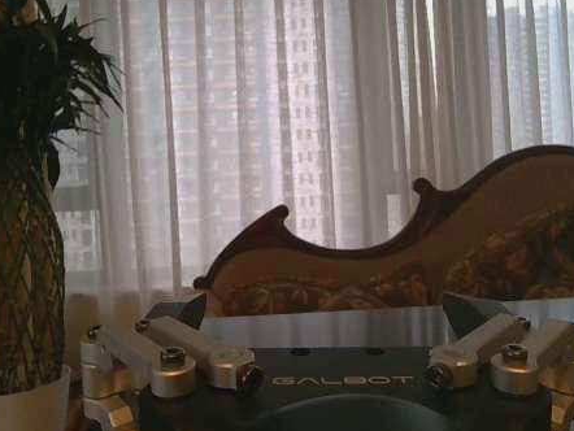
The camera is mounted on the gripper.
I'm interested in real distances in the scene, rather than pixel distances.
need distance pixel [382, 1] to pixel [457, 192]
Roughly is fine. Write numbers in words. one hundred thirteen centimetres
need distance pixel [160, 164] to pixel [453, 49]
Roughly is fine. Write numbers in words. one hundred fifty-eight centimetres
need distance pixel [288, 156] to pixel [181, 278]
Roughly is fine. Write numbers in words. eighty centimetres
